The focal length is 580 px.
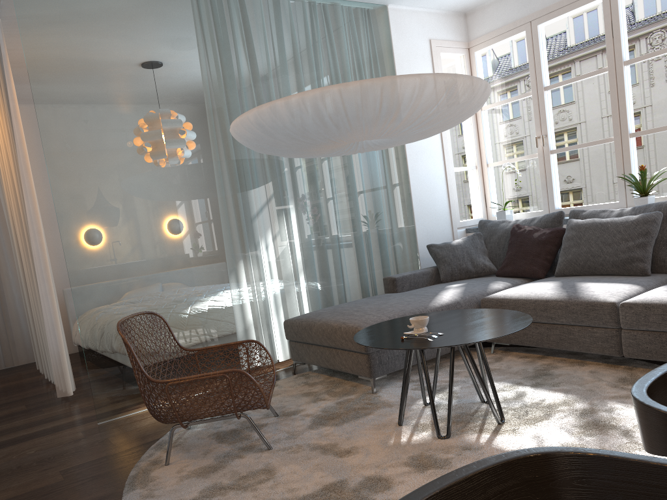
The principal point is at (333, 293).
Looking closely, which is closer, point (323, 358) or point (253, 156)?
point (323, 358)

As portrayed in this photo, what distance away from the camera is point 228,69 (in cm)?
408

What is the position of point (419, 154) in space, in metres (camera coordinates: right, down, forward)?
(0.77, -1.23, 5.11)

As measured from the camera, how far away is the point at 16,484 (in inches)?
111

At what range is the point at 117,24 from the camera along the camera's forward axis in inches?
144

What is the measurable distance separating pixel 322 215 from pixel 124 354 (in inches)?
71.4

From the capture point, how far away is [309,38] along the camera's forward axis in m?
4.45

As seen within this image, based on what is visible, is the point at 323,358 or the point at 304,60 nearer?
the point at 323,358

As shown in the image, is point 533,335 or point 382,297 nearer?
point 533,335

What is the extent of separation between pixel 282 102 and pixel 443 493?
89.5 inches

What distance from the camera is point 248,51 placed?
4.16 meters

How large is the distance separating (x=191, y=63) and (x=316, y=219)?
1.42m

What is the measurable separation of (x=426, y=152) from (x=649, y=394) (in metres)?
4.39

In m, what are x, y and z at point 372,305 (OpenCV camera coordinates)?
(0.27, 0.08, 3.94)

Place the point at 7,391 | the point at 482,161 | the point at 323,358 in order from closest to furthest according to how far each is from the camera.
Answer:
1. the point at 323,358
2. the point at 7,391
3. the point at 482,161

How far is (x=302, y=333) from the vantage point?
3.92 metres

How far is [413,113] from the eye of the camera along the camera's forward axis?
9.13 feet

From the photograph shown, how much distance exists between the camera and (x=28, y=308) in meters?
5.24

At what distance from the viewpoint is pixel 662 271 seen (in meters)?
3.63

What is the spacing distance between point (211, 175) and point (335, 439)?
2.16 m

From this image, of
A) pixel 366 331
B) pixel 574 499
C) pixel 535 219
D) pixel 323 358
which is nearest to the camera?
pixel 574 499

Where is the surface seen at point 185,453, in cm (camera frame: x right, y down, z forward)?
(-74, 80, 288)

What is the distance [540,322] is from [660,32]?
6194cm
